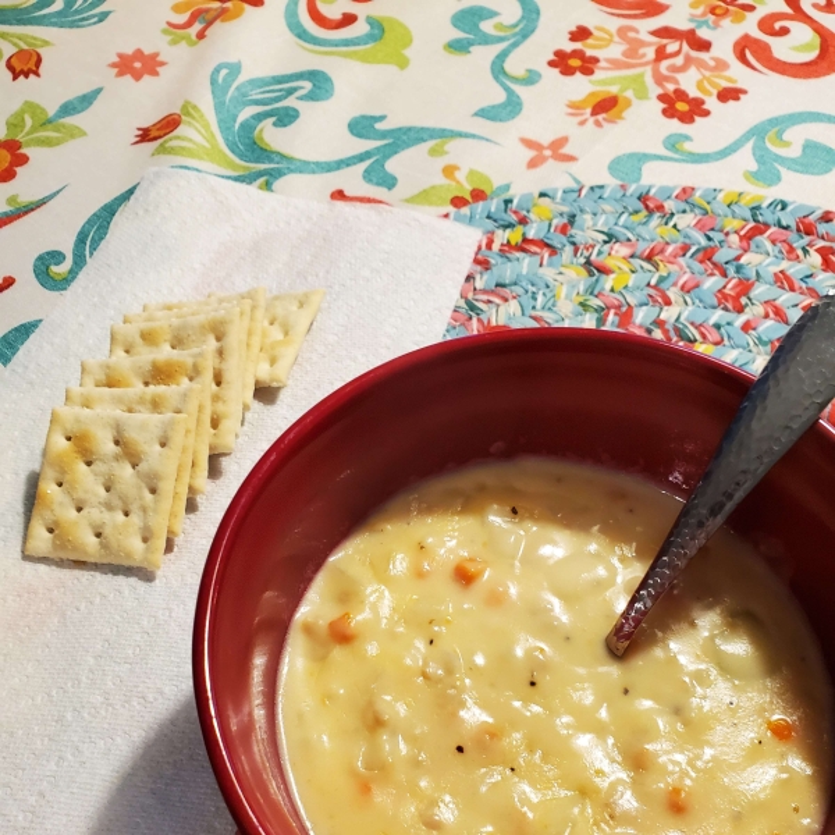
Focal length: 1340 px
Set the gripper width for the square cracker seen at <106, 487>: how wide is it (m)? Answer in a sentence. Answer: The square cracker seen at <106, 487> measures 0.053m across.
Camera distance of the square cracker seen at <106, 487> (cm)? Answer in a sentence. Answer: The square cracker seen at <106, 487> has a depth from the camera of 43.7cm.
